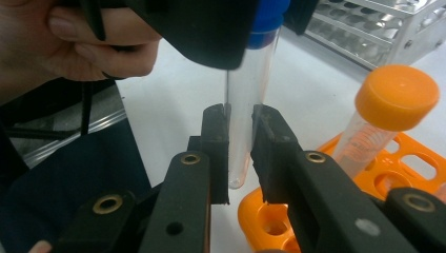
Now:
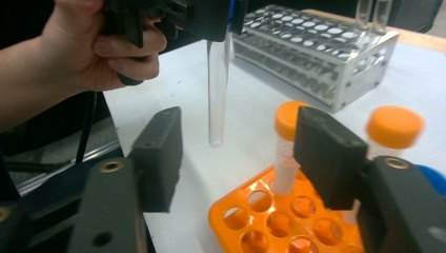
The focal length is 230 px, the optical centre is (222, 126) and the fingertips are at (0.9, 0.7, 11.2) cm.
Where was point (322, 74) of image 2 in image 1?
[370, 31]
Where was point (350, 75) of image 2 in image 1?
[413, 32]
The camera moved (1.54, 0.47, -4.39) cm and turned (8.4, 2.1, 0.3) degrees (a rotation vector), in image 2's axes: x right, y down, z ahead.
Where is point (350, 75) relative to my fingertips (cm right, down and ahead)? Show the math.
Same point in image 1: (413, 32)
Lens distortion: small
With the camera's turn undone = (413, 32) rotated by (-8.4, -2.1, -0.3) degrees = (391, 71)
Shift in x = 391 - 350 = 41 px
Pixels from centre = 391 - 222 = 169 px
Depth = (focal length · move right - pixels from centre · move ahead) / shift = (230 · 1.54 - 169 · (-4.39)) / 41 = (354.2 - (-741.91)) / 41 = 1096.11 / 41 = 26.7 cm
Right of the camera ≈ 15.0 cm
Down from the camera ≈ -6.0 cm
Offset = (right, down, depth) - fingertips = (15.0, -6.0, 26.7) - (0.9, 0.7, 11.2) = (14.1, -6.7, 15.5) cm
Between the fingers? no
